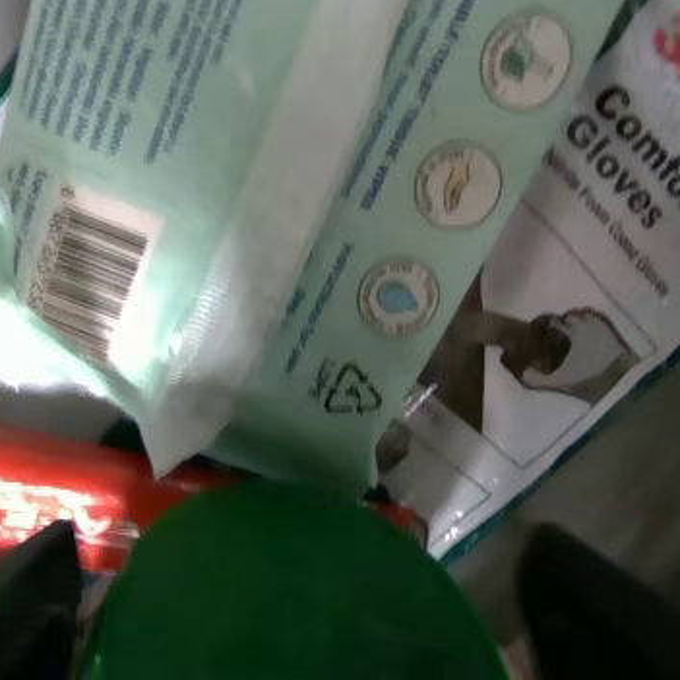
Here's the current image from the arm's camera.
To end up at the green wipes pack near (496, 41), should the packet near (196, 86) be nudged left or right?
right
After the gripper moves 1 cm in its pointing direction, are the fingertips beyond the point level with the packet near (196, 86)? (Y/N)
N
